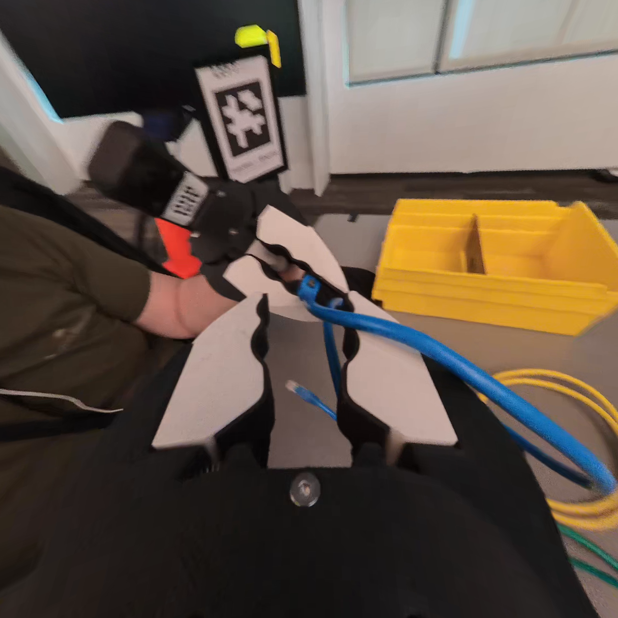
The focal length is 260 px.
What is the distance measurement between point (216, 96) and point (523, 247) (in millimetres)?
756

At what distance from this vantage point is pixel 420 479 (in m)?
0.052

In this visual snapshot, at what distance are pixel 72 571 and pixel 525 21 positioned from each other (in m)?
3.036

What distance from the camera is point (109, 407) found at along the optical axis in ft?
1.111

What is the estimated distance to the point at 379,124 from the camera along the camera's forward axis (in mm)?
2331

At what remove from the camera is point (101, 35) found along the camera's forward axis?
1209mm

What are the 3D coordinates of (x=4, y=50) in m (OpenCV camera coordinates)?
(-3.054, -2.592, 2.602)

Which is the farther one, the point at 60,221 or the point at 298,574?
the point at 60,221

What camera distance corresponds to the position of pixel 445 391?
0.075m

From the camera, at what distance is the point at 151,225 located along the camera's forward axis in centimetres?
232.6

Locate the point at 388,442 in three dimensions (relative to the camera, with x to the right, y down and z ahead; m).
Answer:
(0.020, 0.033, 0.064)

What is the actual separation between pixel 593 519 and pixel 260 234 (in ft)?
1.283

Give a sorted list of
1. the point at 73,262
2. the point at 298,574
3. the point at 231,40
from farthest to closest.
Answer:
the point at 231,40 → the point at 73,262 → the point at 298,574

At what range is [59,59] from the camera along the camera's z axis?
52.63 inches

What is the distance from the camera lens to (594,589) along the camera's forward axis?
211mm

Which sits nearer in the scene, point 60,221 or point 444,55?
point 60,221

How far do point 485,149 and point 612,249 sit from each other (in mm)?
2556
